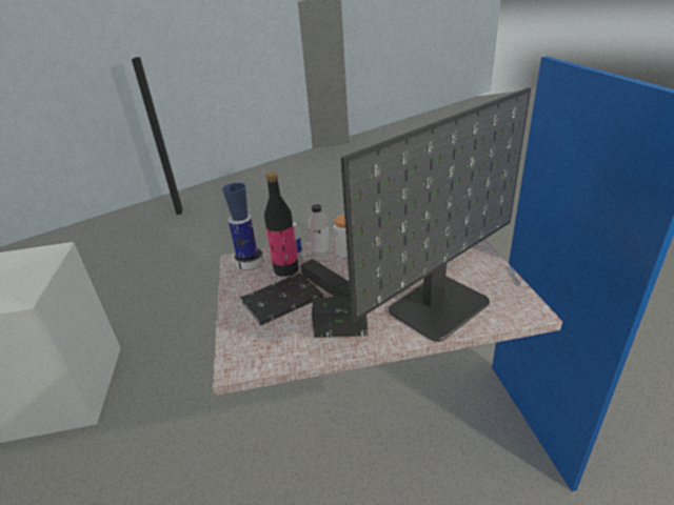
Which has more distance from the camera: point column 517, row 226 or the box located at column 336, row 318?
Point column 517, row 226.

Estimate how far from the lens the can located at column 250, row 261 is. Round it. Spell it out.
One hundred thirty-three centimetres.

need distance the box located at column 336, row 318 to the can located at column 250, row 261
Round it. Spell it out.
Forty centimetres.

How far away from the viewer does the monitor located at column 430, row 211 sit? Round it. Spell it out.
Ninety-five centimetres.

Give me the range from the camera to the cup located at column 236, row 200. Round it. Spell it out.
One hundred twenty-four centimetres.

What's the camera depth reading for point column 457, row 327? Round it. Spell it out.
One hundred six centimetres.

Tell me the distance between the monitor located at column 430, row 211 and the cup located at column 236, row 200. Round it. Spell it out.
Fifty-five centimetres.

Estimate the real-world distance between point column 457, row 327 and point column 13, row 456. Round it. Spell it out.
One hundred eighty centimetres.

